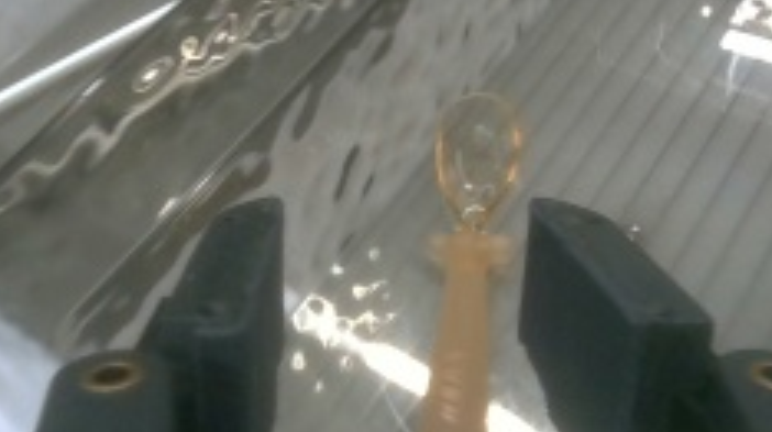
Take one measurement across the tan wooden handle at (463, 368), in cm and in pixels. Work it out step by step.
True size ≈ 1.5 cm
Edges: (430, 366), (486, 371)
Size in the image = √((486 - 430)² + (371 - 366)²) = 56 px
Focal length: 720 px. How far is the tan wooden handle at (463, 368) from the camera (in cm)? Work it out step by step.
Depth = focal length · true size / size in the image = 720 · 1.5 / 56 = 19.3 cm
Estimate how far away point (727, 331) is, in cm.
19.8
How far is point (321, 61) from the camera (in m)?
0.189
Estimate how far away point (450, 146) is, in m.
0.254
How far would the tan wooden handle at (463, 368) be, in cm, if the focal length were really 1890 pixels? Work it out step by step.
Depth = focal length · true size / size in the image = 1890 · 1.5 / 56 = 50.6 cm
